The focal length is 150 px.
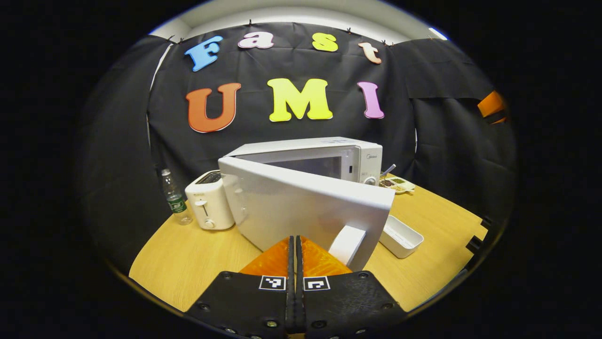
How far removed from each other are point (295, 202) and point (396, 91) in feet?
3.649

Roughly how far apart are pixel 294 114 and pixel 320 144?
46.1 cm

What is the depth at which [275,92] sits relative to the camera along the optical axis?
66.0 centimetres

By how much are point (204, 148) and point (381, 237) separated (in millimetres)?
785

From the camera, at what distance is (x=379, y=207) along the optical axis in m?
0.098

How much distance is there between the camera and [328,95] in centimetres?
72.3

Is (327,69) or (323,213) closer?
(323,213)

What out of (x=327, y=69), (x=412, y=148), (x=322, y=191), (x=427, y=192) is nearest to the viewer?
(x=322, y=191)

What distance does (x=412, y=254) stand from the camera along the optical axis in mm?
216

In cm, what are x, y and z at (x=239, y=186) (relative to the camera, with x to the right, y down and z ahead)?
(-9.7, 2.6, 22.6)

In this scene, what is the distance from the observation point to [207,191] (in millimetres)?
317

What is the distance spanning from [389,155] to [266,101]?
2.699 feet

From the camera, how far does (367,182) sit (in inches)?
14.01

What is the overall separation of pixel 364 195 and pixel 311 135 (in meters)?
0.688

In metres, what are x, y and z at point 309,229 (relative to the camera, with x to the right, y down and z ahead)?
(0.011, 0.070, 0.150)

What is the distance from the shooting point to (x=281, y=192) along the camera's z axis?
160mm

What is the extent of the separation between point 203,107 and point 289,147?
58.8 centimetres

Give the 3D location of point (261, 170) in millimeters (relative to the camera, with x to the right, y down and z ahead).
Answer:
(-47, -1, 180)

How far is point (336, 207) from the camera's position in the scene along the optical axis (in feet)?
0.400

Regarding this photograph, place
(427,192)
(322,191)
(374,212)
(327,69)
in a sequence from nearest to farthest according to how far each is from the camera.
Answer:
(374,212) → (322,191) → (427,192) → (327,69)

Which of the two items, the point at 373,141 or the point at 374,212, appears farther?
the point at 373,141

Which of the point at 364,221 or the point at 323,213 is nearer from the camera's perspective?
the point at 364,221

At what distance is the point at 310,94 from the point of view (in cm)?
70.4
